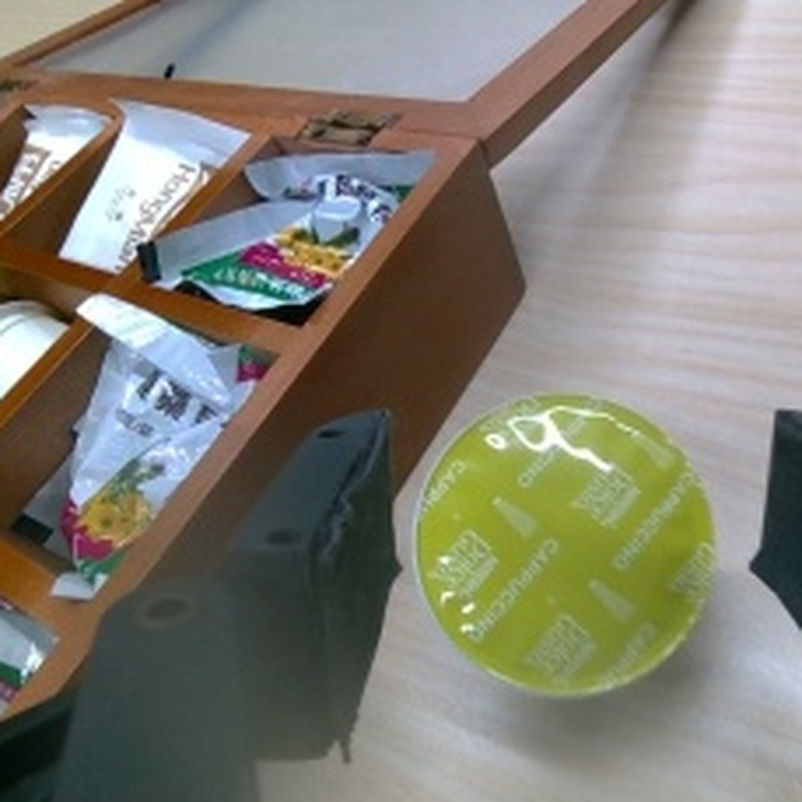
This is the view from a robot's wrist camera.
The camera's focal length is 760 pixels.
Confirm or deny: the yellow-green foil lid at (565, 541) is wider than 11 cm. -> no
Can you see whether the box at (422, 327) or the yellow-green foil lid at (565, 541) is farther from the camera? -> the box
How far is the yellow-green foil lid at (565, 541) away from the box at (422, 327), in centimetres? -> approximately 7.2 cm
